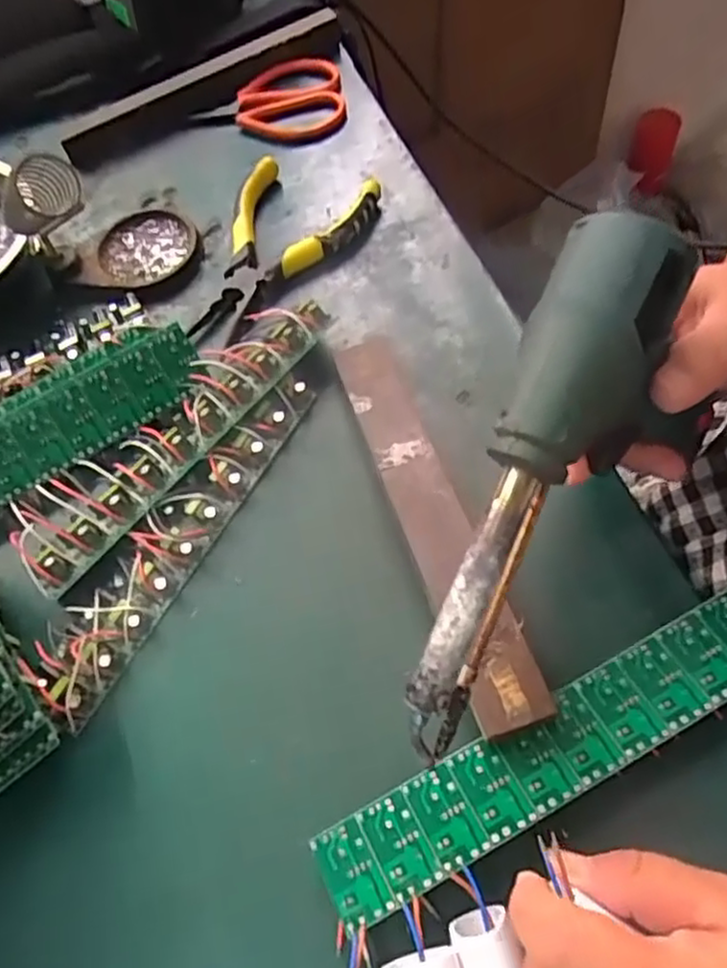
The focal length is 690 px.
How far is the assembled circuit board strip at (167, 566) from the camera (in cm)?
34.1
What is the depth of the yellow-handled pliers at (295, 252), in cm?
41.3
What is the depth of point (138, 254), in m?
0.429
